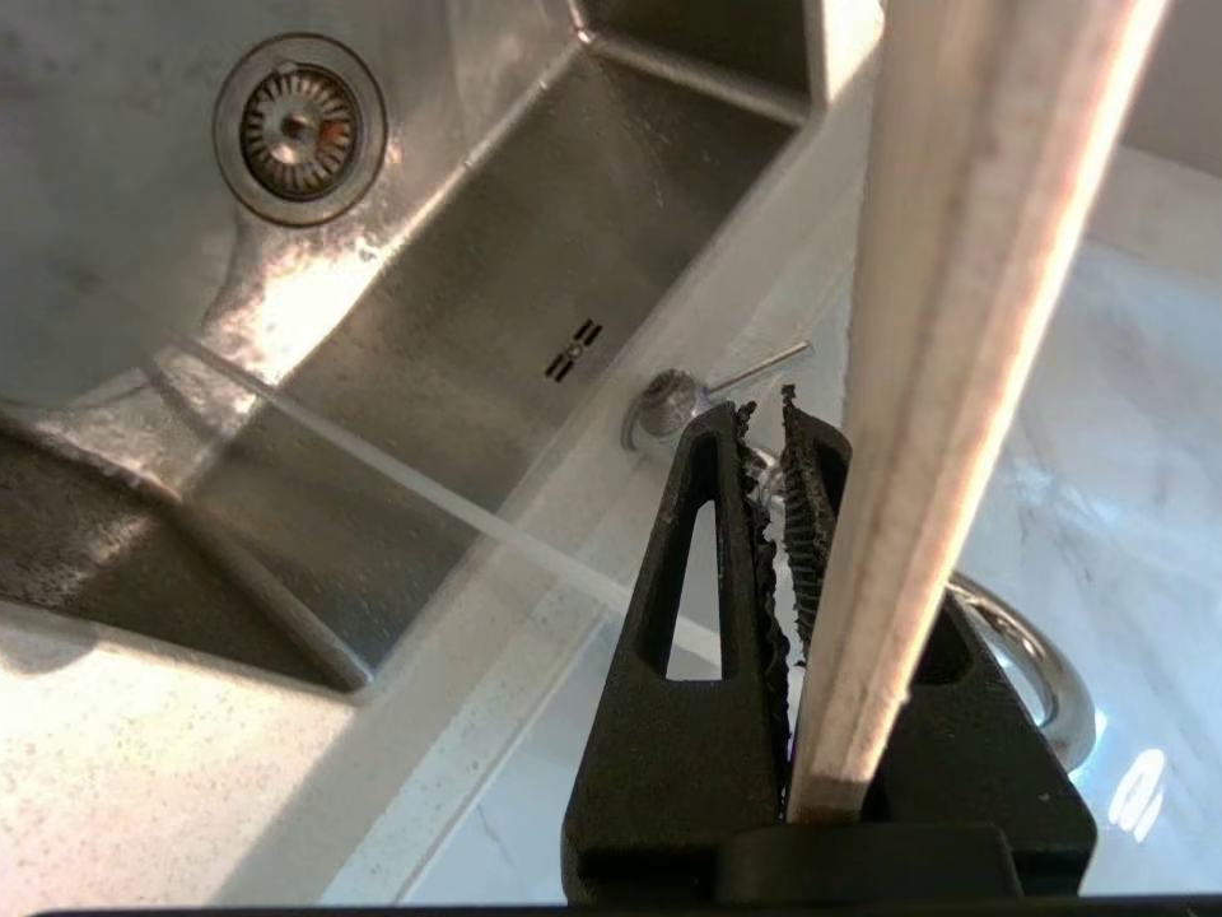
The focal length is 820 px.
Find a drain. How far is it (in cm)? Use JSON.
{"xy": [297, 106], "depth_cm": 49.6}
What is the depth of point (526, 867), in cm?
54.0
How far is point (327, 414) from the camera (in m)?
0.558
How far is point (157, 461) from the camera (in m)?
0.522
